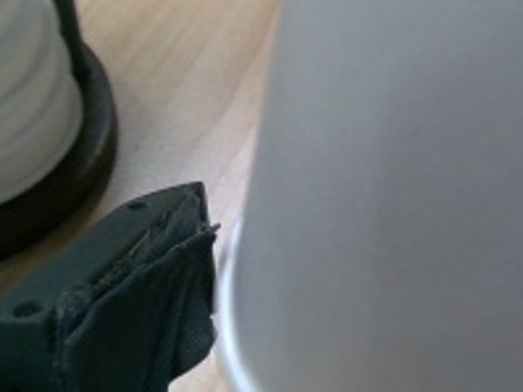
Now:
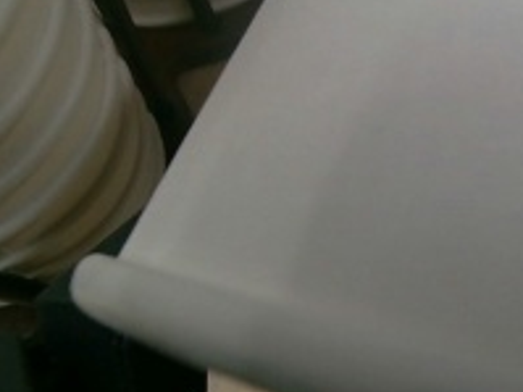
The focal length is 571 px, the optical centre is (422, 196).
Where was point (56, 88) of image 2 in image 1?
out of view
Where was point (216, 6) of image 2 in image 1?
out of view
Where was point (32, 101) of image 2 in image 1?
out of view
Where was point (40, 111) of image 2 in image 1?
out of view
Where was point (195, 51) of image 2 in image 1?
out of view
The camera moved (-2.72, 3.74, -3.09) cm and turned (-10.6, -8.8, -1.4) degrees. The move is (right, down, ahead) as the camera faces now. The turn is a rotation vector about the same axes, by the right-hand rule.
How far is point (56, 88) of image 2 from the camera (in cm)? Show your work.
In image 1: out of view, so can't triangulate
Depth by eye ≈ 11.6 cm
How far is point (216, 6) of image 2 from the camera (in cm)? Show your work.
In image 1: out of view, so can't triangulate
Depth by eye ≈ 19.7 cm
